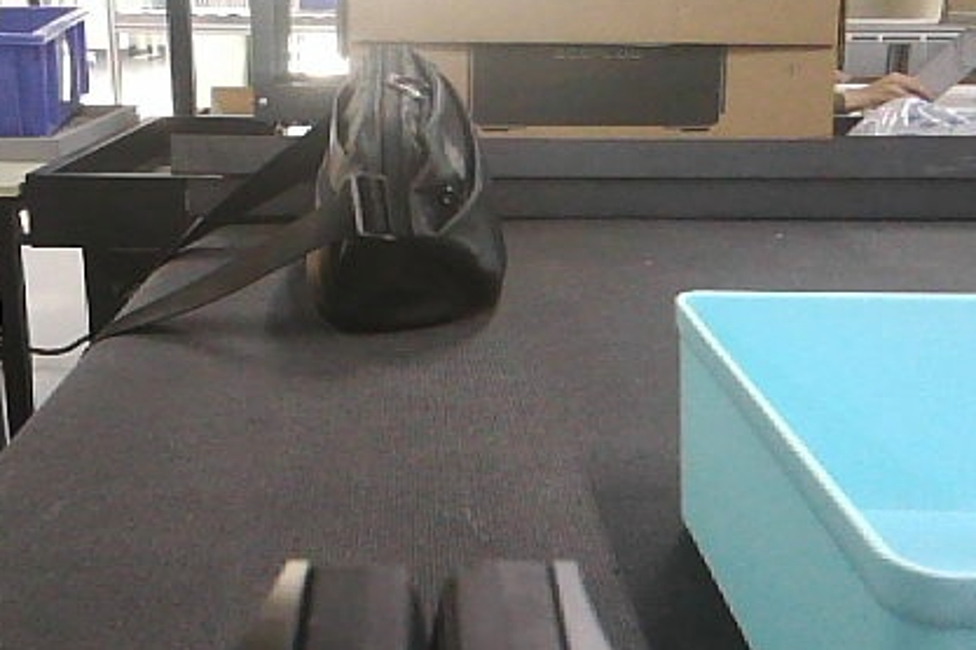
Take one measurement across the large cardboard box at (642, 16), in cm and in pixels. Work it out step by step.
Real span ≈ 47.5 cm
Edges: (342, 12), (838, 20)
Span in the image = √((838 − 342)² + (20 − 12)²) = 496 px
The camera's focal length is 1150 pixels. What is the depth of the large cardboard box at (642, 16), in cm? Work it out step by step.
Depth = focal length × real span / span in the image = 1150 × 47.5 / 496 = 110.1 cm
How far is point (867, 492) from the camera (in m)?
0.51
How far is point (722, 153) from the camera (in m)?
1.09
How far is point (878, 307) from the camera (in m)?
0.50
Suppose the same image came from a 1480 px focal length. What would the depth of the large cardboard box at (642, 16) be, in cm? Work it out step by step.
Depth = focal length × real span / span in the image = 1480 × 47.5 / 496 = 141.7 cm
